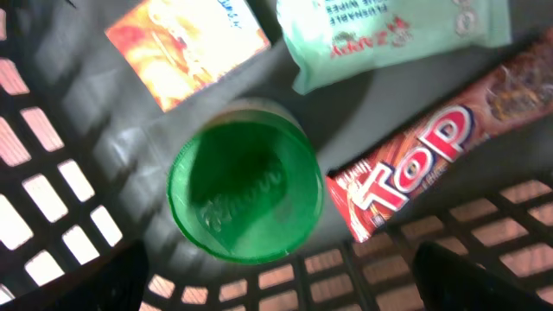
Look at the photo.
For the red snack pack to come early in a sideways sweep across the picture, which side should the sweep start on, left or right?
Right
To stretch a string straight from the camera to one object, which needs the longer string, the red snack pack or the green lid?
The red snack pack
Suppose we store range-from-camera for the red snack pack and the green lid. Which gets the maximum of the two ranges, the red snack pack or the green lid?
The red snack pack
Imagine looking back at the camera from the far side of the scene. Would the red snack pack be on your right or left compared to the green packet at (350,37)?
Left
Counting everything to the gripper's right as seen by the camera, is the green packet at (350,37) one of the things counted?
Yes
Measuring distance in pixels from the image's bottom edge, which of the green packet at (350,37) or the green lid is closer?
The green lid
